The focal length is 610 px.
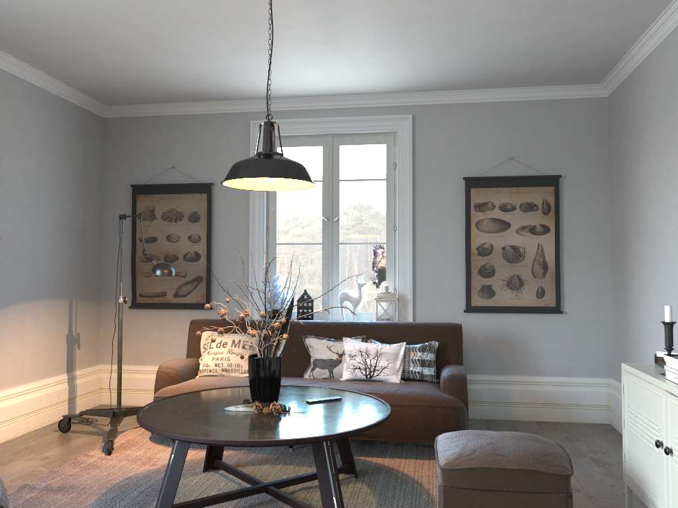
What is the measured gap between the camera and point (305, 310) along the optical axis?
536cm

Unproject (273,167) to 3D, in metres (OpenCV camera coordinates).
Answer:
(-0.33, -0.43, 3.02)

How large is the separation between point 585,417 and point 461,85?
9.40ft

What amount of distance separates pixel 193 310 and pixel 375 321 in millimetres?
1648

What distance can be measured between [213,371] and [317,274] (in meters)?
1.32

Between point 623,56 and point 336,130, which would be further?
point 336,130

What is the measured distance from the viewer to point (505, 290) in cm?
503

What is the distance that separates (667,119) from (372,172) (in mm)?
2337

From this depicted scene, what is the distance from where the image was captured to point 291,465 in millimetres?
3744

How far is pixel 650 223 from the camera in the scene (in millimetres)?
4043

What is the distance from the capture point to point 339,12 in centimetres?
358

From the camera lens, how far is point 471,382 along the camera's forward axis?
16.6 feet

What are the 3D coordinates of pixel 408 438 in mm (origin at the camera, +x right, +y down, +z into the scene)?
(437, 1157, 3812)

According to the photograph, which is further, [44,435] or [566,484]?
[44,435]

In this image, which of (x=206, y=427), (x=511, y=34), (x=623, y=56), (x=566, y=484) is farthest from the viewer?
(x=623, y=56)

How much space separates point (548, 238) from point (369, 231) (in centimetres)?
149

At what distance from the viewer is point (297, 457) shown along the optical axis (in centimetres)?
390

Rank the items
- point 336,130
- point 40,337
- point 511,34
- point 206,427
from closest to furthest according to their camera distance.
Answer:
point 206,427 → point 511,34 → point 40,337 → point 336,130

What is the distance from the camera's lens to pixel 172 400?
3370 millimetres

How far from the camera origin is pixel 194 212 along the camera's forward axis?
215 inches

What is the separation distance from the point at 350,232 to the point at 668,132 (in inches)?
100

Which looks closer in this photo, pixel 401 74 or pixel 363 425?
pixel 363 425

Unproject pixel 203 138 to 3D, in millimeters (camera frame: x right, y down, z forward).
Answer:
(-1232, -1052, 5505)
